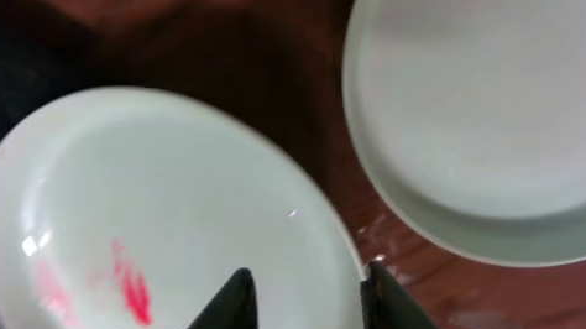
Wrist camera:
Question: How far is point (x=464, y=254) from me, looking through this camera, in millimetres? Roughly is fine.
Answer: Seen from the camera, point (x=464, y=254) lies at a depth of 202 mm.

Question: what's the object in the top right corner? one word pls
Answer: Dish

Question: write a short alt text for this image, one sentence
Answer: A wrist-camera view of two pale dishes on a dark brown surface, the left one marked with red smears.

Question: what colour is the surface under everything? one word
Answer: Brown

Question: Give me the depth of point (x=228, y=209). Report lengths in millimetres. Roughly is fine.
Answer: The z-distance from the camera to point (x=228, y=209) is 191 mm.

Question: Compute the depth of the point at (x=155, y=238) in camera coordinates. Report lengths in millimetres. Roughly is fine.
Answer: The estimated depth of the point at (x=155, y=238) from the camera is 202 mm.

